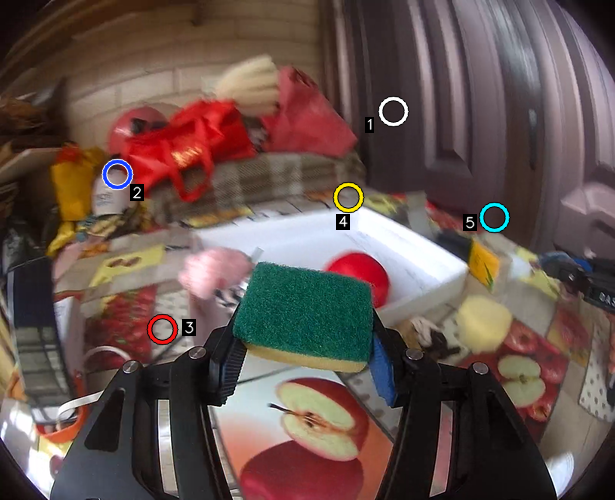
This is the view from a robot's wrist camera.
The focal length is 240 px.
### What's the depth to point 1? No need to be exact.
Point 1 sits about 76 cm away.

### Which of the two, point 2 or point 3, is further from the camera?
I think point 2.

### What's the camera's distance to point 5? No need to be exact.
It's roughly 55 cm from the lens.

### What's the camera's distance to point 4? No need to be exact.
Depth: 63 cm.

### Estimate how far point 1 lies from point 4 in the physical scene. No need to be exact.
Somewhere around 47 cm.

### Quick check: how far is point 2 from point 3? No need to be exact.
About 68 cm apart.

